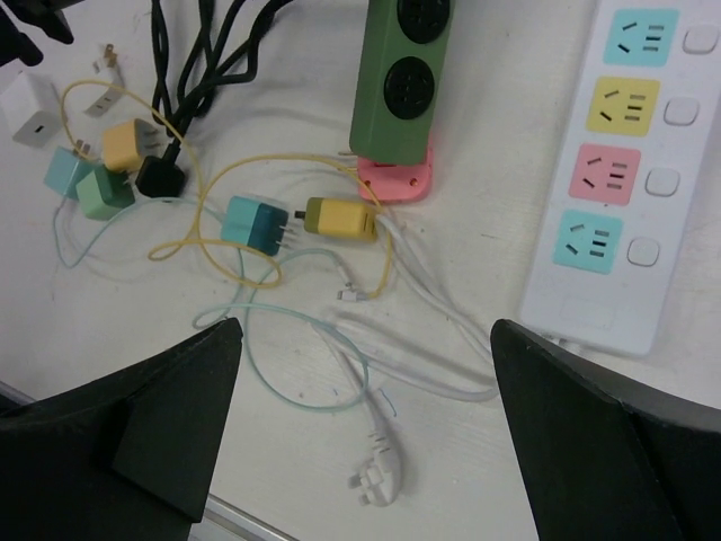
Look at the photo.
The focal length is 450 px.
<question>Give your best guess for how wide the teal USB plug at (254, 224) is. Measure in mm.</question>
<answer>About 48 mm.</answer>
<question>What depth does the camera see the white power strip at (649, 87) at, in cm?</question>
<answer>It's about 26.1 cm away.</answer>
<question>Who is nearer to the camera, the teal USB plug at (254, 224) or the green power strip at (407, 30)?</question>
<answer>The green power strip is closer to the camera.</answer>
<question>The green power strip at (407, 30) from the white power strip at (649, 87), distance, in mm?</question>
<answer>Around 148 mm.</answer>
